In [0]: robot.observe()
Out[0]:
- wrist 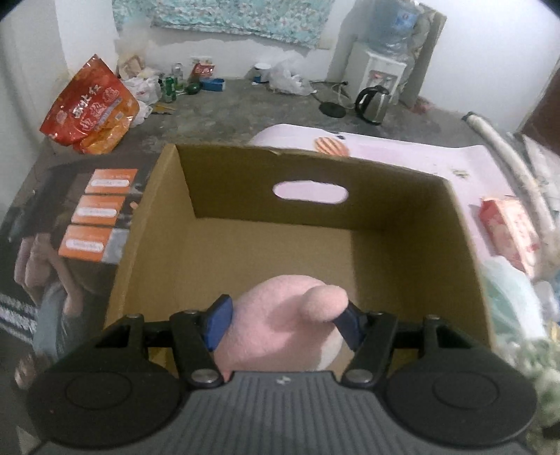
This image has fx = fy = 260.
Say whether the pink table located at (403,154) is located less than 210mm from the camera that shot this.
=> no
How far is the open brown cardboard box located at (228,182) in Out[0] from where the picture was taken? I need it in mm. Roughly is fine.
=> around 258mm
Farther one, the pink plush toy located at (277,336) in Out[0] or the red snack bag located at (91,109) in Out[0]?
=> the red snack bag
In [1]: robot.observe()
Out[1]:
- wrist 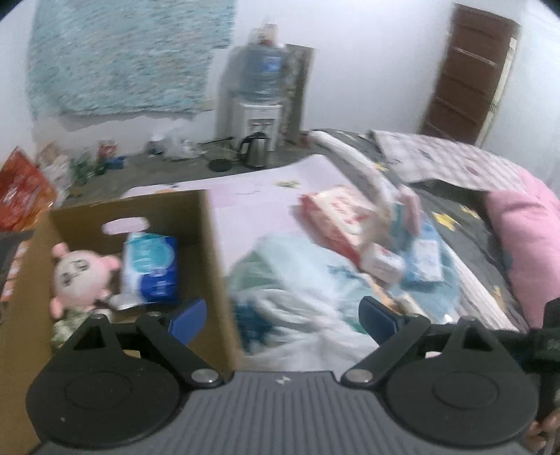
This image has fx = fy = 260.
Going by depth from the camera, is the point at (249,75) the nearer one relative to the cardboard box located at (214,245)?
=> no
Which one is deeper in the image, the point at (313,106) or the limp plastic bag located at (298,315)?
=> the point at (313,106)
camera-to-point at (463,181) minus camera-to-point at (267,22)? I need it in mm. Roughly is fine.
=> around -505mm
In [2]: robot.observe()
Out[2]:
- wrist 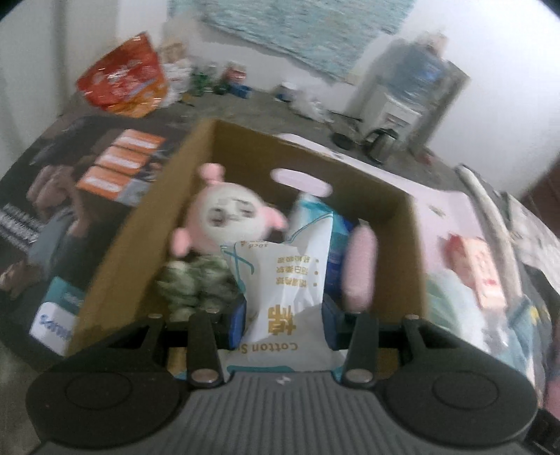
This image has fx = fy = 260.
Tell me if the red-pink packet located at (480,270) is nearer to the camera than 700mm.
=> yes
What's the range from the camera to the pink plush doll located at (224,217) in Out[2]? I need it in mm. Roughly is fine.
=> around 269mm
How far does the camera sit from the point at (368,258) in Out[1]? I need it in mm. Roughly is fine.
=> around 421mm
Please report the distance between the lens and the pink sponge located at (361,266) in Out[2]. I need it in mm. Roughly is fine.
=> around 284mm
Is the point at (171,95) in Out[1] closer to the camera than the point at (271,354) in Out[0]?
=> no
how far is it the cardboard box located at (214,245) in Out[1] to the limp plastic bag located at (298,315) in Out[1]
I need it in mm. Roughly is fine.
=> around 127mm
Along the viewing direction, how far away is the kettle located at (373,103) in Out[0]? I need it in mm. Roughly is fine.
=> around 1231mm
